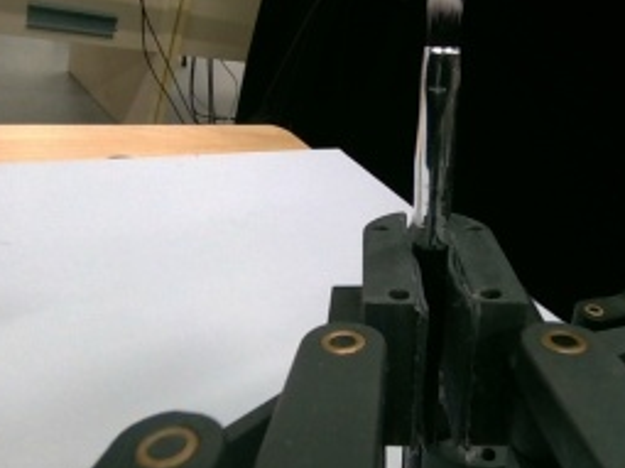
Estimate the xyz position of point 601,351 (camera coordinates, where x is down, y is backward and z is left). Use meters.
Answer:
(0.016, -0.067, -0.038)

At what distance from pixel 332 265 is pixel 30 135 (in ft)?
0.95

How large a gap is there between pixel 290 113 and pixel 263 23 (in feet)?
0.86

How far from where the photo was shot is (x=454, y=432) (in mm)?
86

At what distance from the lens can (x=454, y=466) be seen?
0.08m

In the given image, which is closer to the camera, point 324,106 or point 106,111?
point 324,106

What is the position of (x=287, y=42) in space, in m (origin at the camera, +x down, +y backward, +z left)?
(-0.526, -1.469, 0.065)

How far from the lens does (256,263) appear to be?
1.328 feet

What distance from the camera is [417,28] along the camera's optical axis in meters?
1.38

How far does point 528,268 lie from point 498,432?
1.22 meters

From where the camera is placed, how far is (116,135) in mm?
538

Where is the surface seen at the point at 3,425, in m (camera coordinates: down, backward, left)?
(0.084, -0.248, 0.134)

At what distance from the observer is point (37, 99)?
180.3 cm

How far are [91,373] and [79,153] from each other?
0.27 m

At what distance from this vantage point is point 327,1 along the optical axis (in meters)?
1.40

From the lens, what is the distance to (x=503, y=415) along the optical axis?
0.08m

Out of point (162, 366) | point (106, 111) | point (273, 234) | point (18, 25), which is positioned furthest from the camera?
point (106, 111)

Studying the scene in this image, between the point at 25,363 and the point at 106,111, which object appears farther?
the point at 106,111

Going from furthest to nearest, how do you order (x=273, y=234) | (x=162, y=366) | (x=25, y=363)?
(x=273, y=234) > (x=162, y=366) > (x=25, y=363)

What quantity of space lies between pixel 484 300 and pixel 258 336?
27.7 centimetres

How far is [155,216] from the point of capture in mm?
413

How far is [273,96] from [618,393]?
1528 mm
